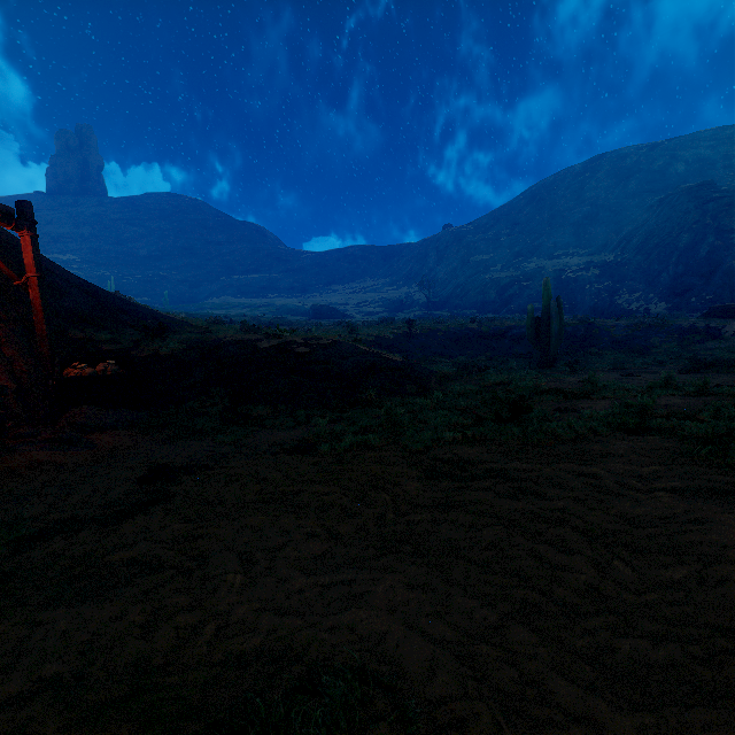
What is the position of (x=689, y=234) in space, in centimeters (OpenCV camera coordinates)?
(3651, -1504, 4166)

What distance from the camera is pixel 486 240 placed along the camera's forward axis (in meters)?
76.8

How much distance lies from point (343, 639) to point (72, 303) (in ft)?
45.1

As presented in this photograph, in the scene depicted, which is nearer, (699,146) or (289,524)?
(289,524)

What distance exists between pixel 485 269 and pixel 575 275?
60.8ft

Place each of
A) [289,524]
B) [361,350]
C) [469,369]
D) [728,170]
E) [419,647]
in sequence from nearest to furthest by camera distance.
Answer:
[419,647] < [289,524] < [361,350] < [469,369] < [728,170]

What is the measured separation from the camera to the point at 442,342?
76.7 ft

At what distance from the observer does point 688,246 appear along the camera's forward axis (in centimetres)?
4044

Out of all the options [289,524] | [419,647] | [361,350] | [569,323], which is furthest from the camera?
[569,323]

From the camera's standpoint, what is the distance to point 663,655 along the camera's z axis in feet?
4.30

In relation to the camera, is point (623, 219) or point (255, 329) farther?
point (623, 219)

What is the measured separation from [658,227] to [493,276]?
2112 cm

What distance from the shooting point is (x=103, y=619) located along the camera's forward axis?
1.75 meters

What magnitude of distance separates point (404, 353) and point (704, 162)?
236 ft

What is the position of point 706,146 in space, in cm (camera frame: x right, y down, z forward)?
(5696, -3711, 6169)

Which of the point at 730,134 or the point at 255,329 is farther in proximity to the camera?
the point at 730,134

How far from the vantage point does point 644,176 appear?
64.4m

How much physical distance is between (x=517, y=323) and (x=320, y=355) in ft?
65.0

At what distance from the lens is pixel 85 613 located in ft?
5.97

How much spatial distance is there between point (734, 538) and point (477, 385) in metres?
9.01

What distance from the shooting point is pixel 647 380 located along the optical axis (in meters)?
9.94

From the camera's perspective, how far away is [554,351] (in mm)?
16141

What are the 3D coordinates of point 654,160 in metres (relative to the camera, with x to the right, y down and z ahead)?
(51.07, -36.95, 65.50)
